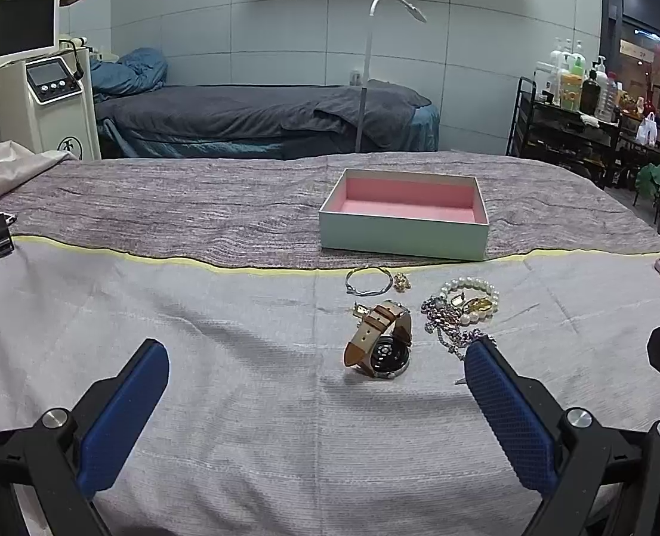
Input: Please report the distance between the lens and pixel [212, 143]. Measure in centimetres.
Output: 122.0 centimetres.
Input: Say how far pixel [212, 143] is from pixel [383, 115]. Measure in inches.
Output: About 24.3 inches, straight-line.
